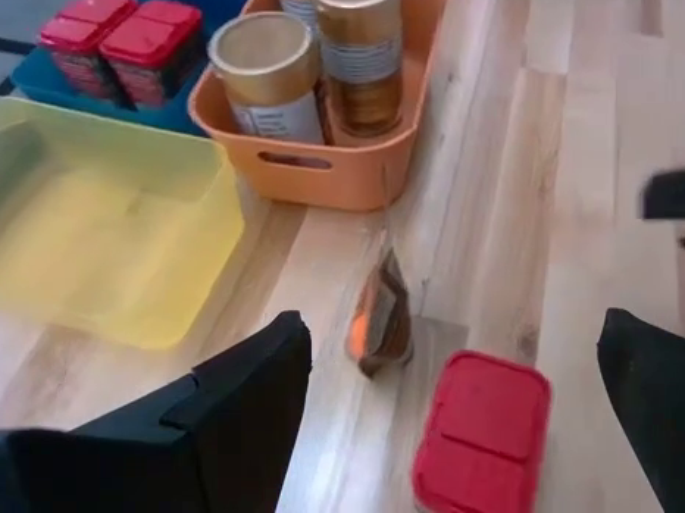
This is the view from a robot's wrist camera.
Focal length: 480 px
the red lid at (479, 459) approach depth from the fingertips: 53mm.
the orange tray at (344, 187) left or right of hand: Left.
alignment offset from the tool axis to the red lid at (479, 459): 17mm to the right, 86mm down.
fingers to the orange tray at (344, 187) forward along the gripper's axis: 216mm.
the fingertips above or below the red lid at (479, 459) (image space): Above.
